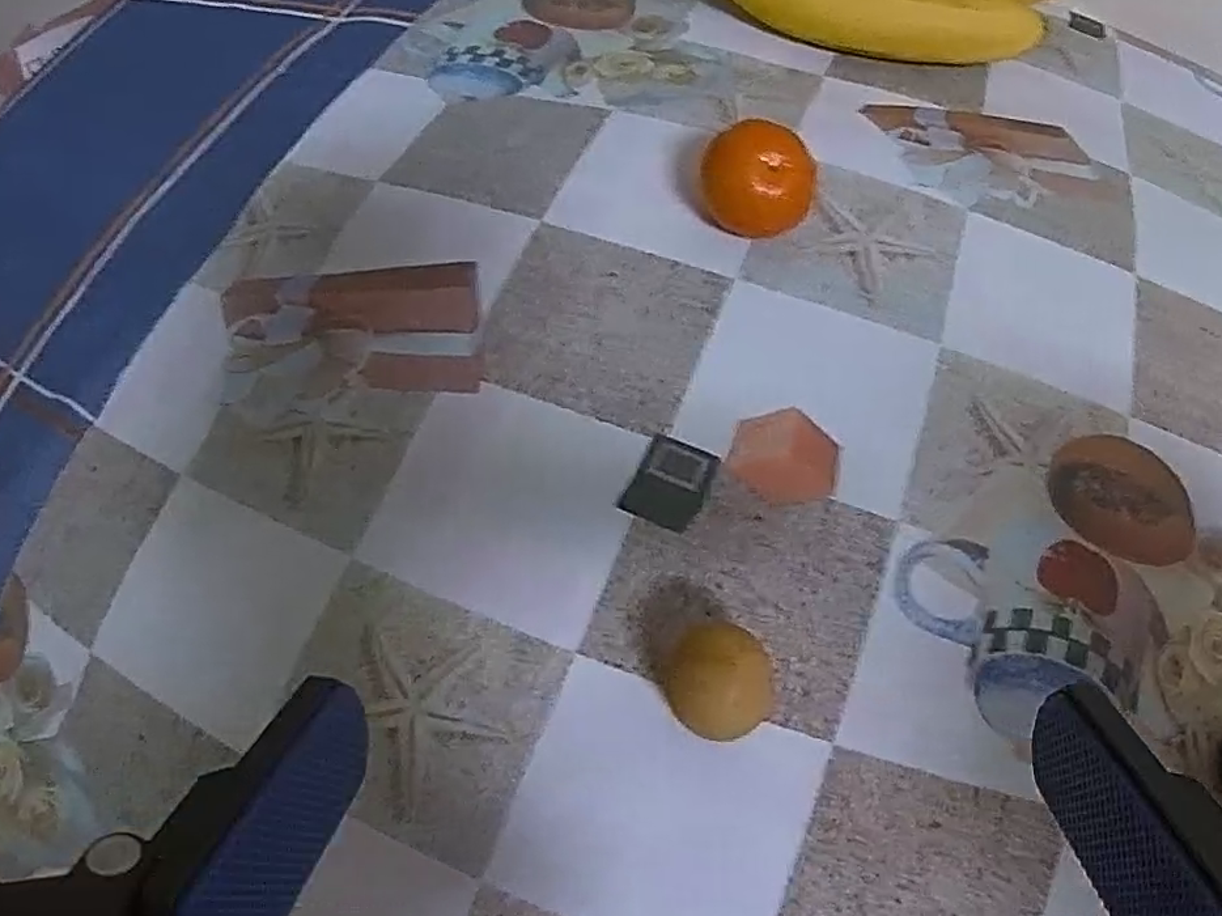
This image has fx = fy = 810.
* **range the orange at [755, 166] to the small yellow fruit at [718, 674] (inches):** 5.7
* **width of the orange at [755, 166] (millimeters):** 35
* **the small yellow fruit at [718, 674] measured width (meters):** 0.024
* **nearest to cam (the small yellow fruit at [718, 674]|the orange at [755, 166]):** small yellow fruit
